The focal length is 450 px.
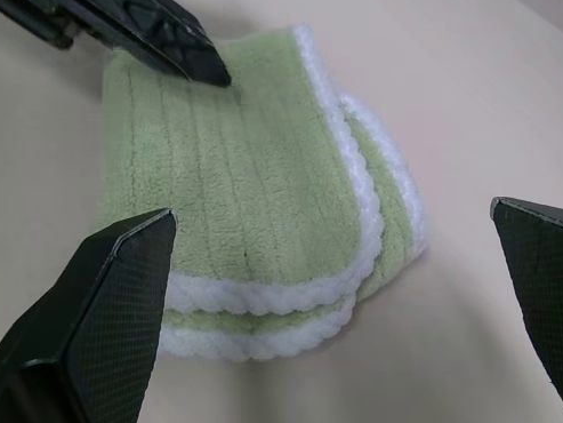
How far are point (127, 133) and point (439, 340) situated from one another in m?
0.151

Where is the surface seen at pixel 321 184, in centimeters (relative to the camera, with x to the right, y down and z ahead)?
(1.7, -1.1, 18.9)

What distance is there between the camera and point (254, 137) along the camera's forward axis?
7.91 inches

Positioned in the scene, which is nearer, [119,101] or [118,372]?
[118,372]

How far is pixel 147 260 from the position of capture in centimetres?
8.5

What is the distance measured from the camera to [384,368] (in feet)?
0.536

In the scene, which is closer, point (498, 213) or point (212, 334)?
point (498, 213)

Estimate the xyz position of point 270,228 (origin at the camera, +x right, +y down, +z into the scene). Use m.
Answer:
(-0.004, 0.006, 0.173)

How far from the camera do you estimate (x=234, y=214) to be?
0.173 m

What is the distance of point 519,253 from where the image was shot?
0.091 meters

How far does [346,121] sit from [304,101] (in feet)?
0.075

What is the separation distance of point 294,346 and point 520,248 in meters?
0.091

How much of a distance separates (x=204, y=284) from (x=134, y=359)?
0.257 ft

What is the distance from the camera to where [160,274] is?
9.2cm

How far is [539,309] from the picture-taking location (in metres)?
0.083

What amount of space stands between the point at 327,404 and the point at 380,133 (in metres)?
0.126

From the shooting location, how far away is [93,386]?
0.208 feet

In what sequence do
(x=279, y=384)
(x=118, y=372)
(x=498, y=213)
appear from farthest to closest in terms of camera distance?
(x=279, y=384)
(x=498, y=213)
(x=118, y=372)

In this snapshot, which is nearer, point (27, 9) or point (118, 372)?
point (118, 372)

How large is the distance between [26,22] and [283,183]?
5.23 inches

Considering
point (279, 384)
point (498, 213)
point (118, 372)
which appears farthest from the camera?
point (279, 384)

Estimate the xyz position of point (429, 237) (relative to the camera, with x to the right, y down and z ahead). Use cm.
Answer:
(6.7, 1.2, 20.3)

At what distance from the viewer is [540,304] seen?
0.272 feet
